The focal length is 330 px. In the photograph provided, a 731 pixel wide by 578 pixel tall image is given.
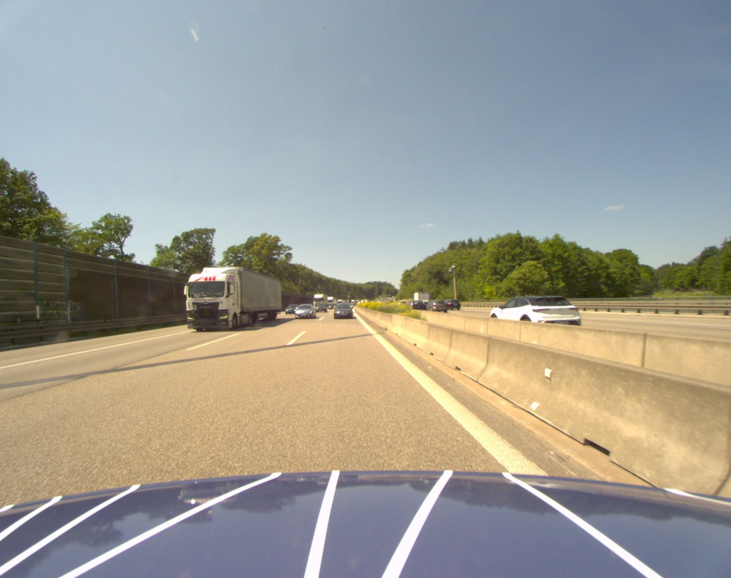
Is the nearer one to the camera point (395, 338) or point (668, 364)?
point (668, 364)

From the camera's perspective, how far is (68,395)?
592 centimetres

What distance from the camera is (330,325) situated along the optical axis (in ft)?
74.3

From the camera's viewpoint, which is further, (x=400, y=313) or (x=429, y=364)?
(x=400, y=313)

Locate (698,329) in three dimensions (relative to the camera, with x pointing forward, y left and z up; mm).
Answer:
(15205, -13810, -1745)

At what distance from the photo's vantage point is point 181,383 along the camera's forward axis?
6.94 metres

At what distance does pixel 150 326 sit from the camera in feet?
78.8

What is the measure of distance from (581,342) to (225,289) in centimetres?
1810

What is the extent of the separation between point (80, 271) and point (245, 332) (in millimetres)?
10339

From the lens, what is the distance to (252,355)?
10464 mm

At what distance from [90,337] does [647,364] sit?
22.1 metres

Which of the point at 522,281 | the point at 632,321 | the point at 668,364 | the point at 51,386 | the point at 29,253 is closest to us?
the point at 668,364

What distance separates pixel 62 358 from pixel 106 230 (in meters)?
75.7

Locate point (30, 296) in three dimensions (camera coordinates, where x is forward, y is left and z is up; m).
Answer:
(14.90, 16.50, -0.35)

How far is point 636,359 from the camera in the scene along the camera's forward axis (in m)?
5.51

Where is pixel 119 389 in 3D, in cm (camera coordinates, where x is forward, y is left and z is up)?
(639, 514, -209)

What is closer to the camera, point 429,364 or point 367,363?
point 429,364

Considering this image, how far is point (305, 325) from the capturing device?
912 inches

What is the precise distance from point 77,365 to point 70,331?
30.1 ft

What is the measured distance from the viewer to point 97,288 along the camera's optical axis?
19421 millimetres

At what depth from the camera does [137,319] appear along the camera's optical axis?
2148 centimetres

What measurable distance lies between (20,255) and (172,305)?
14.0 meters

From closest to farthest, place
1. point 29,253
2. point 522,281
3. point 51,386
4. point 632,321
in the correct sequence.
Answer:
1. point 51,386
2. point 632,321
3. point 29,253
4. point 522,281
